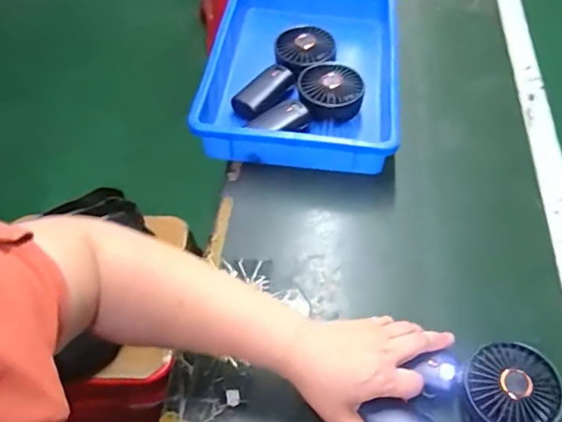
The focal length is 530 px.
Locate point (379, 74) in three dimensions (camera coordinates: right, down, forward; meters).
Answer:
(0.140, -0.193, 0.739)

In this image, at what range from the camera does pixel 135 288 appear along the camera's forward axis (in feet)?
1.357

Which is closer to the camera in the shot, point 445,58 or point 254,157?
point 254,157

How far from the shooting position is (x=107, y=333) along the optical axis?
425 millimetres

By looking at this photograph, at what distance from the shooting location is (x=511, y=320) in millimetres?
557

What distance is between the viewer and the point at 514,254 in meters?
0.598

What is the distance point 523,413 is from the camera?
1.439 feet

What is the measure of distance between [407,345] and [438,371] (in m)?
0.046

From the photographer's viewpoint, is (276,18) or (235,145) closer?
(235,145)

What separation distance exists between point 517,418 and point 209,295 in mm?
286

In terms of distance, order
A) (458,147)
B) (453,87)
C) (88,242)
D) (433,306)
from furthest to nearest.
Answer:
(453,87) → (458,147) → (433,306) → (88,242)

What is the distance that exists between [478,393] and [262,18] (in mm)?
679

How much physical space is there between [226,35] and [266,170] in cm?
22.3

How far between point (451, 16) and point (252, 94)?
423mm

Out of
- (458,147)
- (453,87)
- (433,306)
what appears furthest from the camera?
(453,87)

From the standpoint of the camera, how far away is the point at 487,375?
458 millimetres

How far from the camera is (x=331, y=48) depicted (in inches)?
29.76

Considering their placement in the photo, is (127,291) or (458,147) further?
(458,147)

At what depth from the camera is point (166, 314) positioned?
16.48 inches

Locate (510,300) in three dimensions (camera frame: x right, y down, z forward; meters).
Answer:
(0.262, 0.101, 0.571)

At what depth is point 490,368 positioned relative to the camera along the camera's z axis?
0.462 m

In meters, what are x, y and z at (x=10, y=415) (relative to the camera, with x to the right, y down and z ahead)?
(-0.111, 0.085, 0.230)

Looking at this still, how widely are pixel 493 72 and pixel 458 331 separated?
0.435 m
